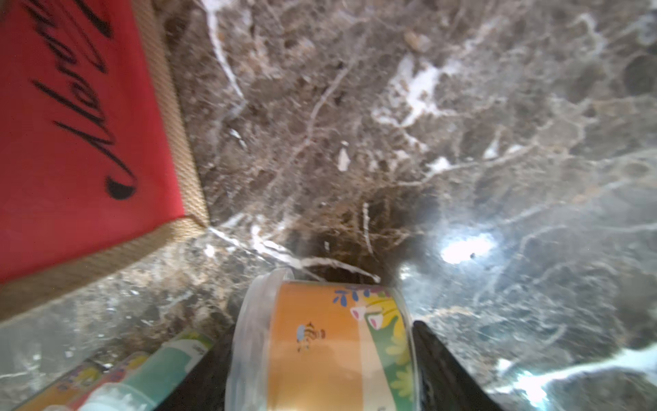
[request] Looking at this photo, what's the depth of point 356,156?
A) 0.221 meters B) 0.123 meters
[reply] B)
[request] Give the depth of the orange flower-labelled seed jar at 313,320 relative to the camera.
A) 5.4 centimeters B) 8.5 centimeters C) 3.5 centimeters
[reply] B)
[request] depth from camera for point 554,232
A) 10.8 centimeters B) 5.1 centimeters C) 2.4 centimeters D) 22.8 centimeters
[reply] A)
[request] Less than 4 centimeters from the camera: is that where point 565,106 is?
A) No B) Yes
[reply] A)
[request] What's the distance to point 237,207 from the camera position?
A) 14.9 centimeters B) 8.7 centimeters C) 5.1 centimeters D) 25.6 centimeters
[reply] A)
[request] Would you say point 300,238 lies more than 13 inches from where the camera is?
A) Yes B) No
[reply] B)
